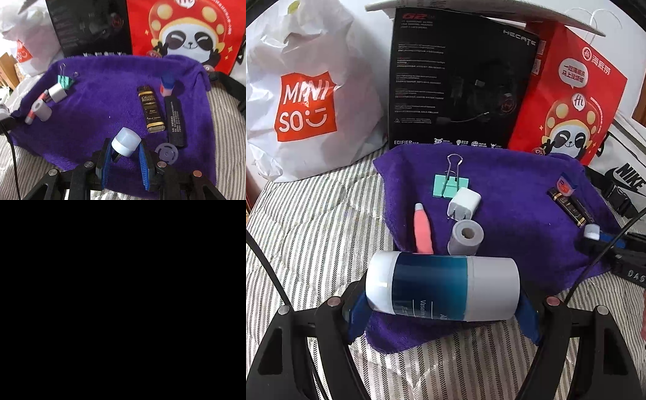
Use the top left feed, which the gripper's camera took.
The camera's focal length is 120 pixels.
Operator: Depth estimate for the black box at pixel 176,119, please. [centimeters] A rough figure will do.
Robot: 14 centimeters.
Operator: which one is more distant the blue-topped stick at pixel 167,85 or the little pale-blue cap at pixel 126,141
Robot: The blue-topped stick.
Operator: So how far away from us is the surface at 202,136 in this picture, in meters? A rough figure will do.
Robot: 0.11 meters.
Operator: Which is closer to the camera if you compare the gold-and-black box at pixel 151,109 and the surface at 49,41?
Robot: The gold-and-black box at pixel 151,109.
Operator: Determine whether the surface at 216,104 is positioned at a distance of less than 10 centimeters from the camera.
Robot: No.
